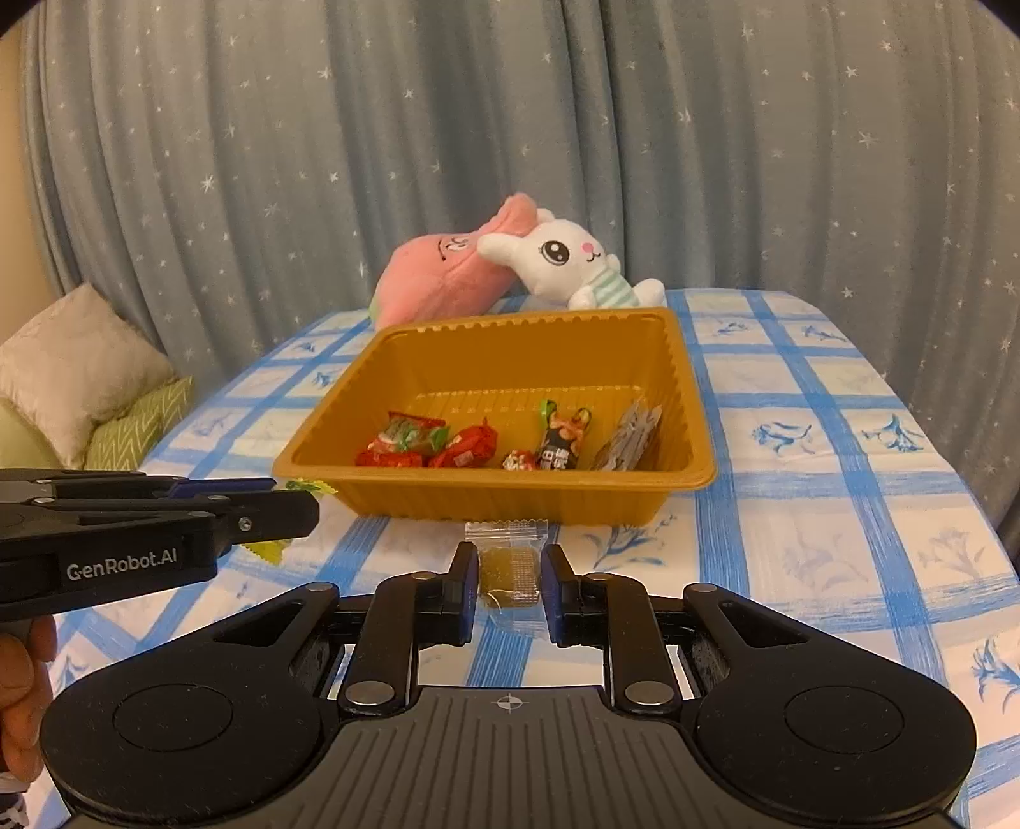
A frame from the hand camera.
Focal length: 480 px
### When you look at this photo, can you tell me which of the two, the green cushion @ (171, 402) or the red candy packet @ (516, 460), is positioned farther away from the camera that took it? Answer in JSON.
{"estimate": "green cushion"}

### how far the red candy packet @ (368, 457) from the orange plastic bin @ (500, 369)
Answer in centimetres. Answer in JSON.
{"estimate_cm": 14.5}

